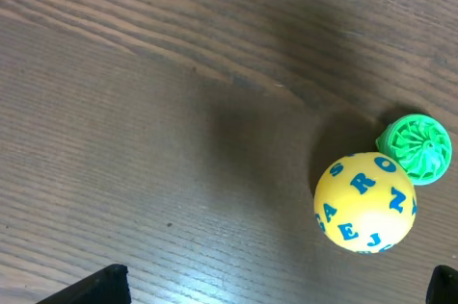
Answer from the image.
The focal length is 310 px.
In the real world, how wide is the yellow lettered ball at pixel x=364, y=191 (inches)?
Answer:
It measures about 2.4 inches.
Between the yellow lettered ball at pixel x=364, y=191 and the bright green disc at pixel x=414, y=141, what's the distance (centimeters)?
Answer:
About 6.9 centimeters, straight-line.
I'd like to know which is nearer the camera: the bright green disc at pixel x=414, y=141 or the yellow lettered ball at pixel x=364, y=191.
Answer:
The nearer one is the yellow lettered ball.
